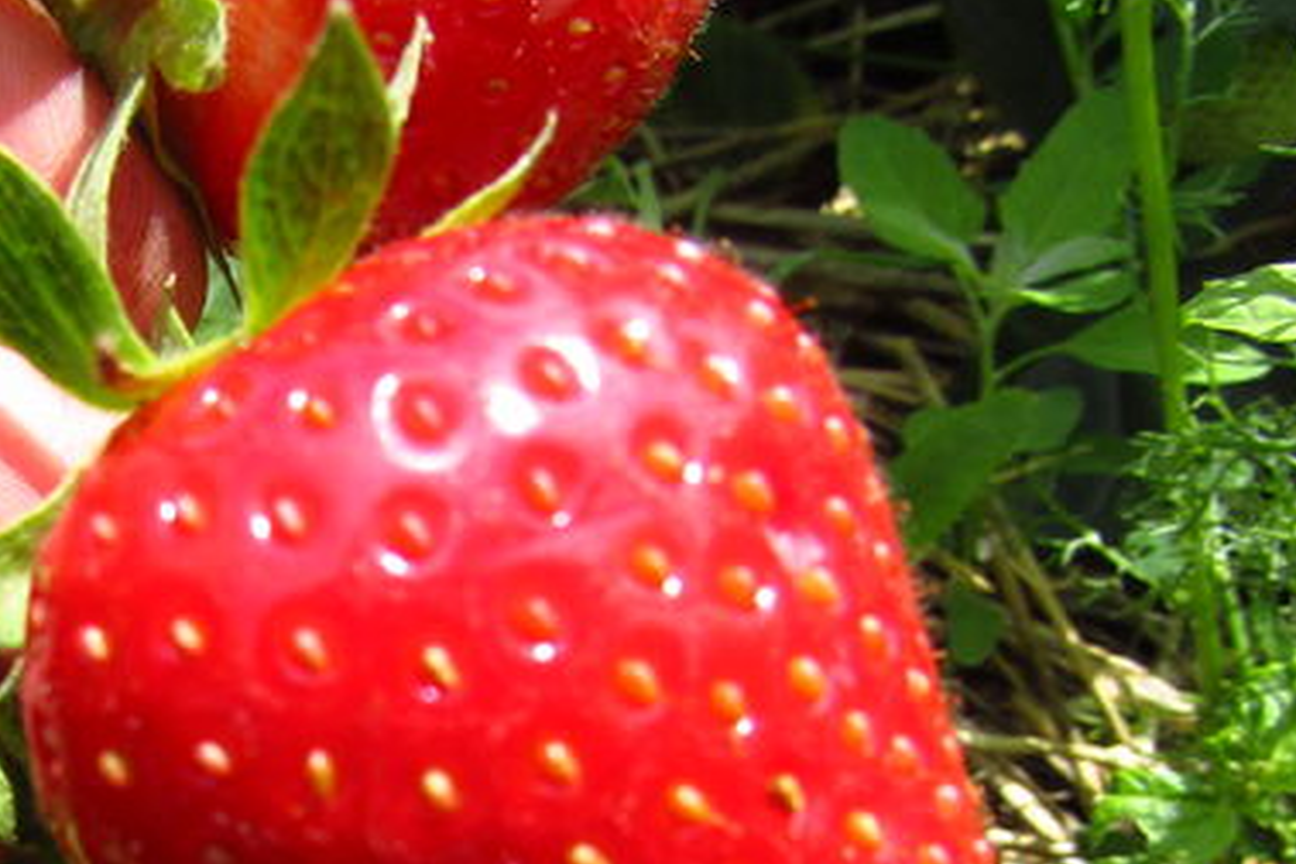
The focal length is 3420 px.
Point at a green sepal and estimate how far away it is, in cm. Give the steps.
Position in the image: (317, 173)
Opposite edges: (265, 327), (354, 15)
Apparent size = √((354 − 265)² + (327 − 15)²) = 324 px
True size ≈ 1.7 cm
Distance from the camera = focal length × true size / apparent size = 3420 × 1.7 / 324 = 17.9 cm
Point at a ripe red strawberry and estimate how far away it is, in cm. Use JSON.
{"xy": [519, 677], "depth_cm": 17.7}
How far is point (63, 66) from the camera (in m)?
0.238
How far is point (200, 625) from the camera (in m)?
0.181
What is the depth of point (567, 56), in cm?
22.3
